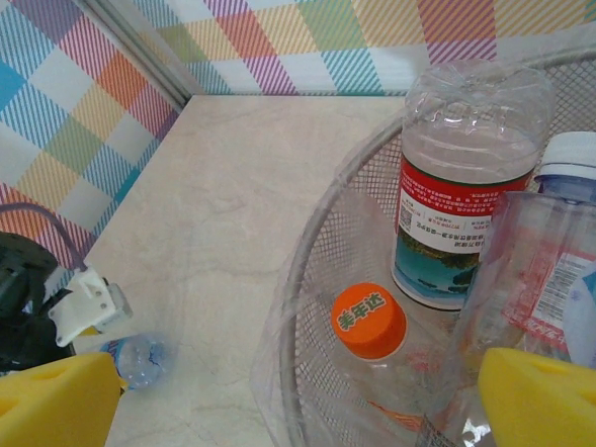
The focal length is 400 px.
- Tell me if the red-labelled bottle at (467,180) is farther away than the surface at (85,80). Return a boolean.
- false
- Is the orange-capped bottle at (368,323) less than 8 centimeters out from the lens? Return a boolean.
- false
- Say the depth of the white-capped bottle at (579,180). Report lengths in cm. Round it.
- 15 centimeters
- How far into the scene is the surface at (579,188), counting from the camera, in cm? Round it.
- 15 centimeters
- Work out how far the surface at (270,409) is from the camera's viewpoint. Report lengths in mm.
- 160 millimeters
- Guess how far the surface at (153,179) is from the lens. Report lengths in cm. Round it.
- 81 centimeters
